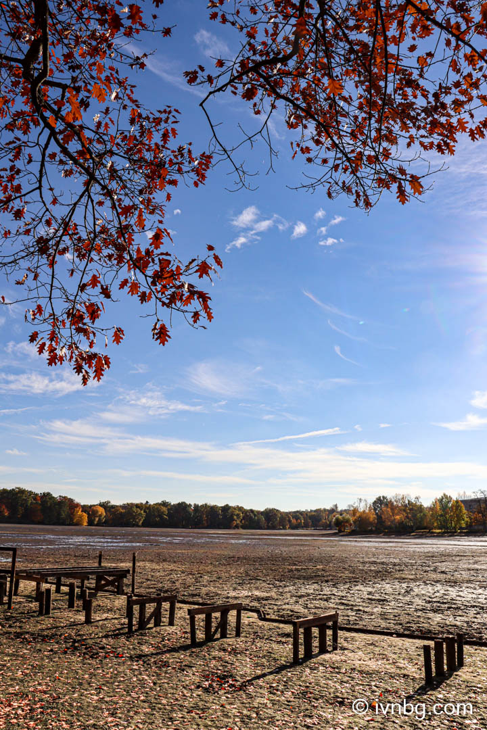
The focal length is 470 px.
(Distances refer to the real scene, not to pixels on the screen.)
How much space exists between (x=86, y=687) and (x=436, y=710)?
18.1ft

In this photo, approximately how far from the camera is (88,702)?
7133 mm

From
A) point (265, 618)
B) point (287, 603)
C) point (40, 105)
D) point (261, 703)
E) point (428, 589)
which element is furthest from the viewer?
point (428, 589)

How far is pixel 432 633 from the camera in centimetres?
1279

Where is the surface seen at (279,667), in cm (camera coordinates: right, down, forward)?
(68, 572, 895)

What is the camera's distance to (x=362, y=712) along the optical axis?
23.2 feet

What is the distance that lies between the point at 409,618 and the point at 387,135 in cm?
1417

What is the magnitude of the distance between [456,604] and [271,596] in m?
6.97

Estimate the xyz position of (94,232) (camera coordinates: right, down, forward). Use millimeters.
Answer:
(-2286, -2027, 7262)

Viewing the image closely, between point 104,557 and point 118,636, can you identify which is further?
point 104,557

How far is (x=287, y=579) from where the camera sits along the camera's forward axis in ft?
77.3

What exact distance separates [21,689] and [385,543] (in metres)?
68.2

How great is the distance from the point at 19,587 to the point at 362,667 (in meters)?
14.7

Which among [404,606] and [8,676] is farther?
[404,606]

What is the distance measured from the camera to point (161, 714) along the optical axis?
679 centimetres

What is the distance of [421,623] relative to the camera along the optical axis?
14.0 meters

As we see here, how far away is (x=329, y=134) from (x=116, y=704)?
879 centimetres

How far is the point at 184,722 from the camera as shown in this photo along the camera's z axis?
21.6 ft

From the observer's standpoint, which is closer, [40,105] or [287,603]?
[40,105]

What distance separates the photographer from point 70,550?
41688 millimetres

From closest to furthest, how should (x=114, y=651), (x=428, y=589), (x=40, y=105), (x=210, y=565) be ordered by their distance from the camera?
(x=40, y=105), (x=114, y=651), (x=428, y=589), (x=210, y=565)

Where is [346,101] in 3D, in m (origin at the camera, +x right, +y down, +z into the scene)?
(1.37, -3.52, 6.30)

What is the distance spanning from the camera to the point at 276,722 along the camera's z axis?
21.8 feet
